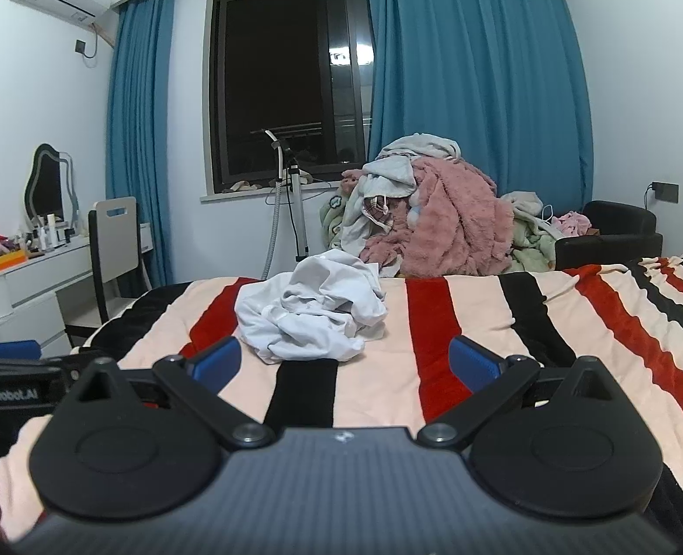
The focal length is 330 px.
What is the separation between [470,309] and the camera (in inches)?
22.36

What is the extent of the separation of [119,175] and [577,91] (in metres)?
2.834

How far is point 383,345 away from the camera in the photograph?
0.488m

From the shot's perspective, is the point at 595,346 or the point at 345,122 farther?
the point at 345,122

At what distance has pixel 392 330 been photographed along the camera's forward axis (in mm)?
530

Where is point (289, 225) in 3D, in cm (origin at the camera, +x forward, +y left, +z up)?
(160.0, 25.9, 26.1)

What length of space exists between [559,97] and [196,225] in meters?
2.315

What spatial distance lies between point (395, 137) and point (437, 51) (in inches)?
22.23

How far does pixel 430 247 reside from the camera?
1092mm

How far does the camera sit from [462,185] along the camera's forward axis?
3.767ft

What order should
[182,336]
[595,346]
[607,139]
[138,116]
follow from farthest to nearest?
[138,116]
[607,139]
[182,336]
[595,346]

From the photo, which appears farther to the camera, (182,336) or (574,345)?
(182,336)

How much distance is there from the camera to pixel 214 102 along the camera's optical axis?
1651mm

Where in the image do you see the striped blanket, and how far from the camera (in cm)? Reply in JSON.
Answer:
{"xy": [472, 306], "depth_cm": 57.9}

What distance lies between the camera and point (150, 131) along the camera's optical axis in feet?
5.064

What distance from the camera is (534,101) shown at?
139.5 cm

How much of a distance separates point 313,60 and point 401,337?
1762 millimetres

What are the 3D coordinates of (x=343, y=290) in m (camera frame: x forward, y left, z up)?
(0.493, -0.003, -0.020)
